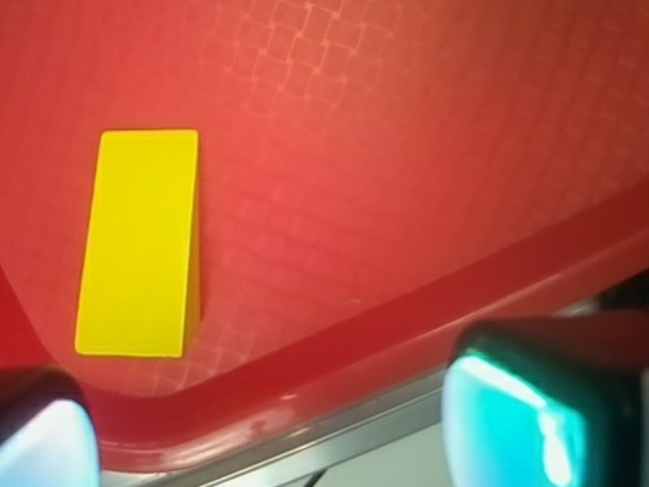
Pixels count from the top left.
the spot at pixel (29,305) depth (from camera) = 152 millimetres
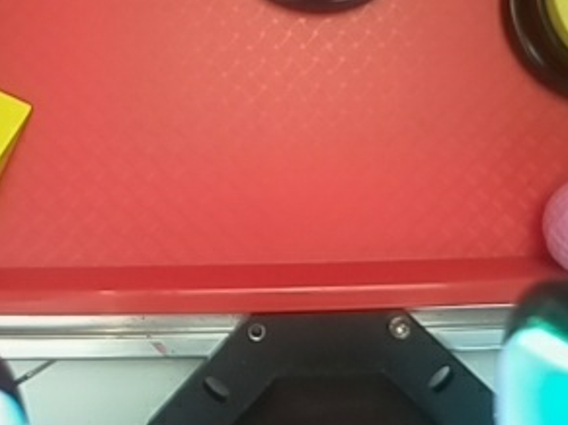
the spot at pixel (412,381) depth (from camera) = 283 millimetres
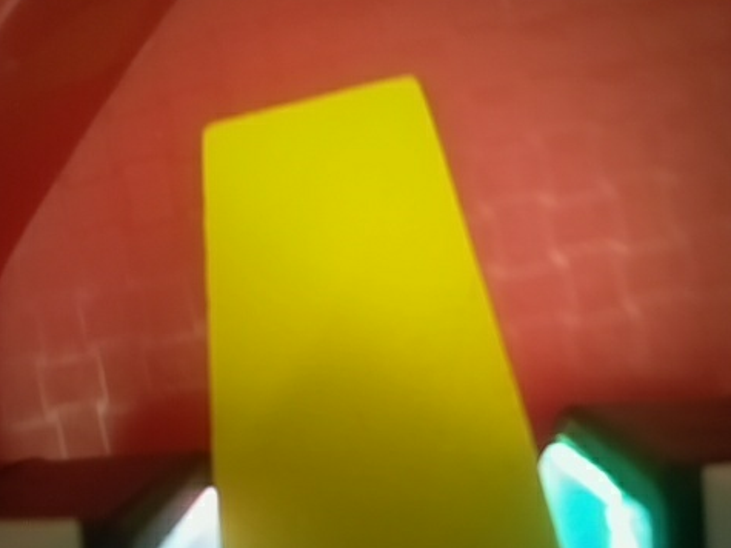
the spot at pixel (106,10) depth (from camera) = 76 millimetres
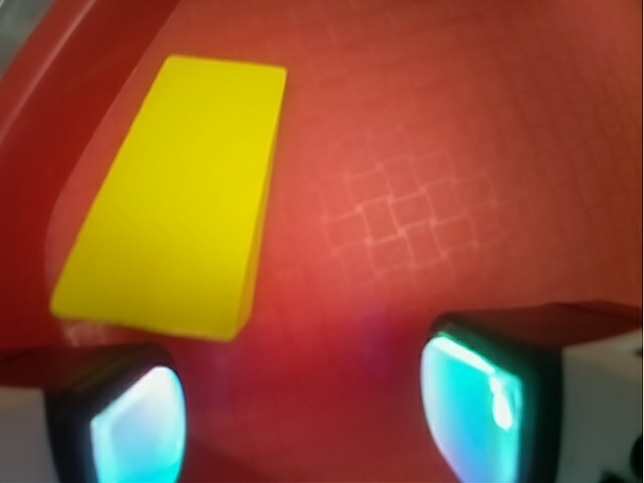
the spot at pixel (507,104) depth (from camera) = 95 millimetres
